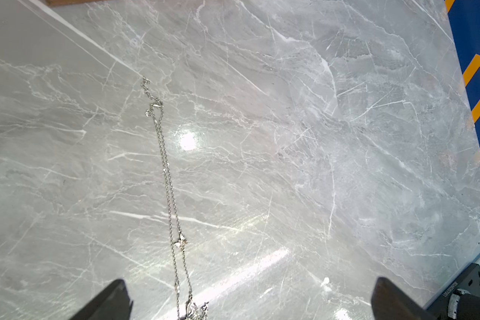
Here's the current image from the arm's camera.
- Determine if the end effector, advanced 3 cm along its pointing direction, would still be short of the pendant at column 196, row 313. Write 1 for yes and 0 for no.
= 1
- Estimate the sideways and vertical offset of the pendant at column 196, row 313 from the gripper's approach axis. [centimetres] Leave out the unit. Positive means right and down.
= (-5.2, 14.5)
